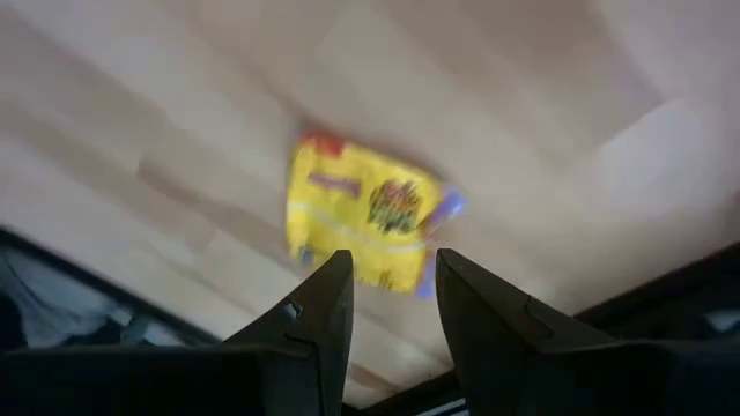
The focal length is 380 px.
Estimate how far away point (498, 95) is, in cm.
13.9
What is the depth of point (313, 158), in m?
0.162
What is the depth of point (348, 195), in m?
0.168
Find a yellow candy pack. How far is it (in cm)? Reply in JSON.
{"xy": [363, 198], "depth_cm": 16.7}
